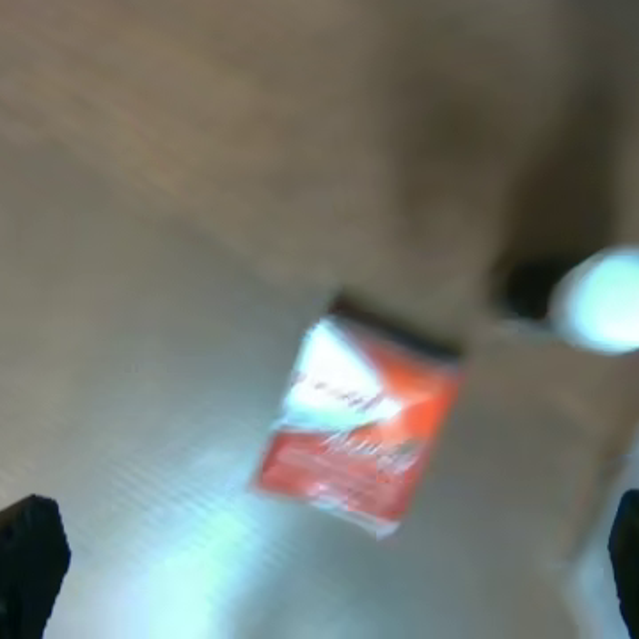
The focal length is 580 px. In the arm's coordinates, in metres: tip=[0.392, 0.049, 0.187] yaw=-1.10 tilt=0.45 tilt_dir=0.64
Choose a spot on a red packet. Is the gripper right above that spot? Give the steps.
Red packet: at (373, 389)
Where the gripper would land: (349, 392)
Offset right in the picture ~ 0.011 m
Offset up in the picture ~ 0.001 m
Picture right, in the arm's axes = (cos(yaw), sin(yaw)) = (cos(-1.10), sin(-1.10)) = (0.454, -0.891)
Picture up, in the arm's axes = (-sin(yaw), cos(yaw)) = (0.891, 0.454)
Move = offset right * picture right + offset up * picture up = 0.011 * (0.454, -0.891) + 0.001 * (0.891, 0.454) = (0.006, -0.009) m
Goal = tip + move = (0.392, 0.049) + (0.006, -0.009) = (0.398, 0.040) m
Distance to move = sqrt(0.006**2 + (-0.009)**2) = 0.011 m
Lined up (within 0.02 m)? 0.011 < 0.02, so yes
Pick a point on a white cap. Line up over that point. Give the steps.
White cap: at (622, 295)
Where the gripper would land: (349, 392)
Offset right in the picture ~ 0.083 m
Offset up in the picture ~ 0.041 m
Picture right, in the arm's axes = (cos(yaw), sin(yaw)) = (cos(-1.10), sin(-1.10)) = (0.454, -0.891)
Picture up, in the arm's axes = (-sin(yaw), cos(yaw)) = (0.891, 0.454)
Move = offset right * picture right + offset up * picture up = 0.083 * (0.454, -0.891) + 0.041 * (0.891, 0.454) = (0.074, -0.055) m
Goal = tip + move = (0.392, 0.049) + (0.074, -0.055) = (0.466, -0.006) m
Distance to move = sqrt(0.074**2 + (-0.055)**2) = 0.092 m
Lined up already (within 0.02 m)? 0.092 >= 0.02, so no
